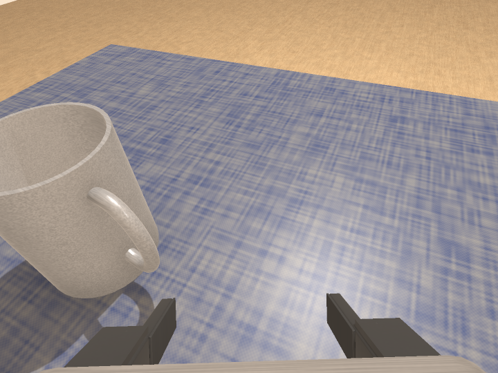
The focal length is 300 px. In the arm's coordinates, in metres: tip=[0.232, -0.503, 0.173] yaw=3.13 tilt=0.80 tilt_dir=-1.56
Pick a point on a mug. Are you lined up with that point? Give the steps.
Mug: at (66, 200)
Spot straight below the gripper: (256, 365)
Offset right in the image ≈ -0.099 m
Offset up in the image ≈ 0.059 m
Image right, in the arm's axes = (cos(yaw), sin(yaw)) = (cos(3.13), sin(3.13)) = (-1.000, 0.012)
Image up, in the arm's axes = (-sin(yaw), cos(yaw)) = (-0.012, -1.000)
Move = offset right · image right + offset up · image up = -0.099 · (-1.000, 0.012) + 0.059 · (-0.012, -1.000) = (0.098, -0.060) m
Target = tip + move = (0.232, -0.503) + (0.098, -0.060) = (0.330, -0.563) m
Distance to move = √(0.098² + (-0.060)²) = 0.115 m
Lined up (within 0.02 m)? 0.115 ≥ 0.02, so no
